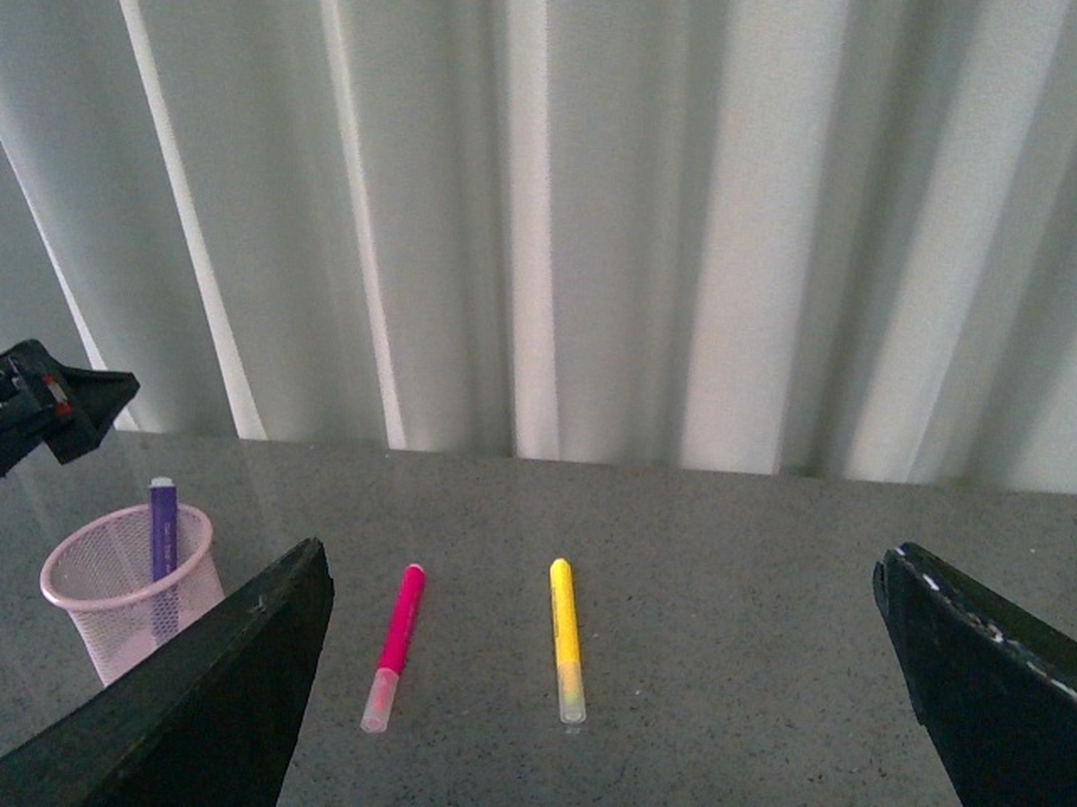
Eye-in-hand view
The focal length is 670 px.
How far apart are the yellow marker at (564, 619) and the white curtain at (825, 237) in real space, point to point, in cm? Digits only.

37.2

